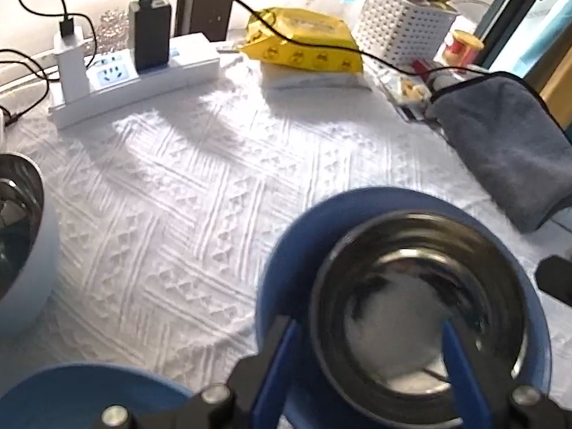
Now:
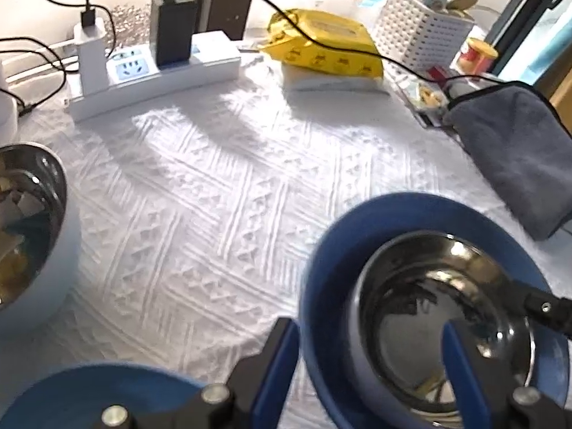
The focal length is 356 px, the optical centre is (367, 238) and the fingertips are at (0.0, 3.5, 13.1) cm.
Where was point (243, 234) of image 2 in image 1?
[218, 234]
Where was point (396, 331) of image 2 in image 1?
[372, 325]
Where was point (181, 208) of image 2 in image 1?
[159, 210]
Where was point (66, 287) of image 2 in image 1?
[47, 291]
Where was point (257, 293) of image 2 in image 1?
[232, 293]
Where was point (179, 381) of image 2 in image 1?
[155, 381]
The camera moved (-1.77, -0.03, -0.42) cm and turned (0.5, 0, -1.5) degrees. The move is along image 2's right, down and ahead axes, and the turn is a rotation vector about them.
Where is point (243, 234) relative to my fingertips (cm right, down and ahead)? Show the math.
In image 1: (218, 234)
Lens distortion: too large to triangulate
Depth ≈ 24.8 cm
Right of the camera ≈ -9.1 cm
Down from the camera ≈ -0.3 cm
Offset = (right, down, depth) - fingertips = (-9.1, -0.3, 24.8) - (0.0, 3.5, 13.1) = (-9.1, -3.8, 11.7) cm
If I closed now, would that point be between the fingertips? no
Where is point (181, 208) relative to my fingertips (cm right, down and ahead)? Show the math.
In image 1: (159, 210)
Lens distortion: too large to triangulate
Depth ≈ 23.9 cm
Right of the camera ≈ -13.9 cm
Down from the camera ≈ -2.2 cm
Offset = (right, down, depth) - fingertips = (-13.9, -2.2, 23.9) - (0.0, 3.5, 13.1) = (-13.9, -5.7, 10.8) cm
If I closed now, would that point be between the fingertips? no
